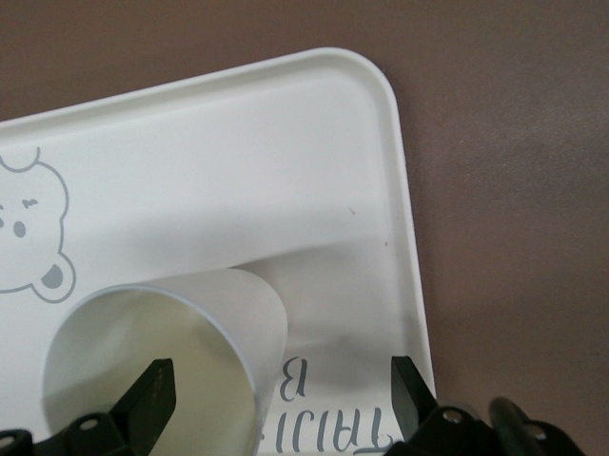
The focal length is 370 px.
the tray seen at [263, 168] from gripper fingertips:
9.4 cm
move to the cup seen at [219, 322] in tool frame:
1.7 cm left, then 3.6 cm up, then 4.5 cm back
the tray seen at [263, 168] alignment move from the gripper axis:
1.1 cm left, then 8.7 cm up
